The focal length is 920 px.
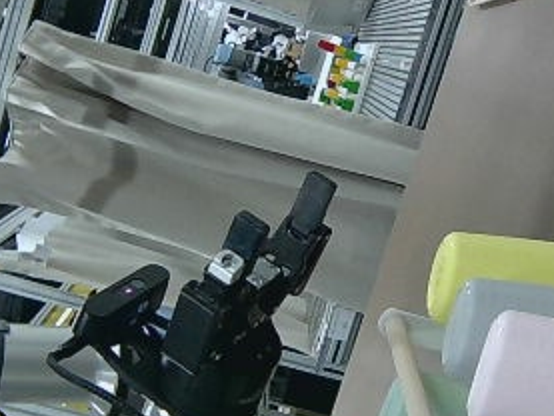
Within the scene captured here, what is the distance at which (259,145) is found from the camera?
2.143 m

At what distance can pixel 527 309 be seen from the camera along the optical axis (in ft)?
1.530

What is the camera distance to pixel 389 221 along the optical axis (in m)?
2.176

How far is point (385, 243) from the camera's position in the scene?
7.199 ft

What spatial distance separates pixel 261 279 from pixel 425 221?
0.837 meters

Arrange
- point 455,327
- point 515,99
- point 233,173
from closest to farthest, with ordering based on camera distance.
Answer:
1. point 455,327
2. point 515,99
3. point 233,173

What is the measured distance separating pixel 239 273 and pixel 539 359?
9.71 inches

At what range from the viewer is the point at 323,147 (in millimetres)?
2131

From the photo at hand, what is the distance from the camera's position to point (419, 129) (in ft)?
7.228

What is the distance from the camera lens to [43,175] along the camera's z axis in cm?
225.3

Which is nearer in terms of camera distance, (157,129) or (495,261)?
(495,261)

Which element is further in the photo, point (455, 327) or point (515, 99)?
point (515, 99)

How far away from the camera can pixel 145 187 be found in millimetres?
2253

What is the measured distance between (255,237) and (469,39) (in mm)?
1001

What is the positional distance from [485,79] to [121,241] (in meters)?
1.613

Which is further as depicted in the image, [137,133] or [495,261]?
[137,133]

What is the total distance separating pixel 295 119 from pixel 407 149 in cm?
26.9

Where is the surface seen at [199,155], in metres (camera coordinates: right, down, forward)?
(-0.178, -0.124, 2.181)

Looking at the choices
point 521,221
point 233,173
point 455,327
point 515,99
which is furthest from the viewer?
point 233,173

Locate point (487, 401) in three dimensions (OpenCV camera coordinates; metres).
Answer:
(0.094, 0.087, 0.409)

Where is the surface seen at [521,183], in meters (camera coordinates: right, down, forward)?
(0.267, -0.027, 0.992)

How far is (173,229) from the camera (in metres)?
2.269

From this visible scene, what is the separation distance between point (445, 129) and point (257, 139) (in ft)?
2.380
